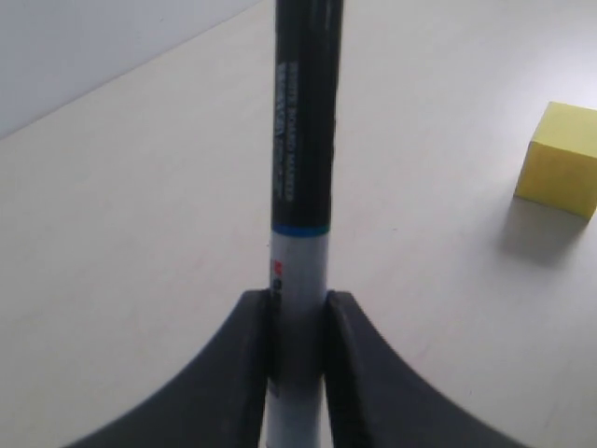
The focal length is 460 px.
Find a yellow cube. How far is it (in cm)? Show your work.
Pixel: (558, 175)
Endpoints: (553, 206), (583, 108)
Apparent size = √((583 − 553)² + (206 − 108)²) = 102 px
Physical size ≈ 8.3 cm
Depth = focal length × physical size / apparent size = 460 × 8.3 / 102 = 37.4 cm
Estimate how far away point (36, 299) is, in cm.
37.9
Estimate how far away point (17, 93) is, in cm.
55.2
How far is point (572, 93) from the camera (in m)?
0.487
